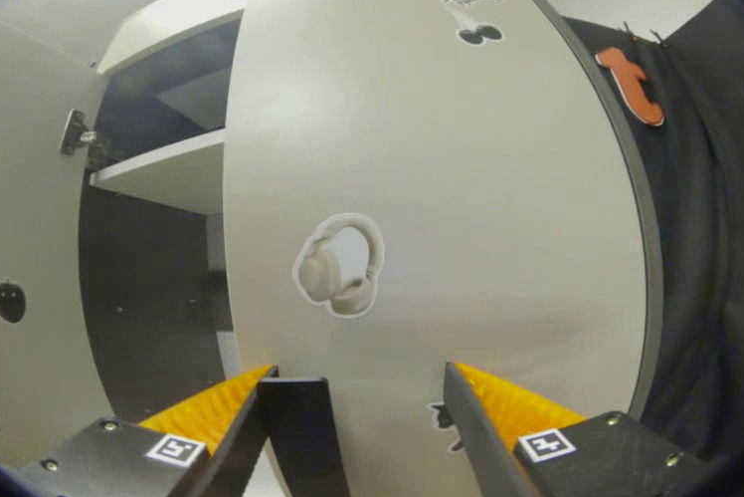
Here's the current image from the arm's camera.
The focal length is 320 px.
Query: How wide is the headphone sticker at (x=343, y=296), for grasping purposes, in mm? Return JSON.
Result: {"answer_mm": 42}
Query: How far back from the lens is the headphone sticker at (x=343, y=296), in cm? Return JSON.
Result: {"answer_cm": 15}
